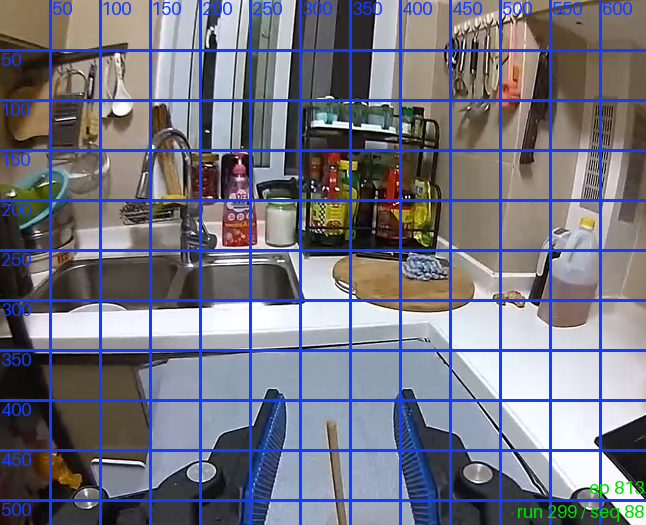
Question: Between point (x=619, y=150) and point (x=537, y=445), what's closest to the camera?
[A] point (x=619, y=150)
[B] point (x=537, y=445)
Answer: [B]

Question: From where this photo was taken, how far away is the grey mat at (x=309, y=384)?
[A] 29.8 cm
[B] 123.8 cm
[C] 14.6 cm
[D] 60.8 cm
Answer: [D]

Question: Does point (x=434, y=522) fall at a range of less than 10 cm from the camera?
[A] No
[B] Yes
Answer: [B]

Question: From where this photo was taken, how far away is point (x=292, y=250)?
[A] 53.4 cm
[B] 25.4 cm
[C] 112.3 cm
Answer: [C]

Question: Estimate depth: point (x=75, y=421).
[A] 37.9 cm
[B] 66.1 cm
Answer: [B]

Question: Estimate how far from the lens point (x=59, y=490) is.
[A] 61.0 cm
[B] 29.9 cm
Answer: [A]

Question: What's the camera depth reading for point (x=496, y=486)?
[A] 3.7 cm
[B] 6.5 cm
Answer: [B]

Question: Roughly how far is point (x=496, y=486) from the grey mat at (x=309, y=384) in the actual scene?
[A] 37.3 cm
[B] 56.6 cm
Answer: [B]

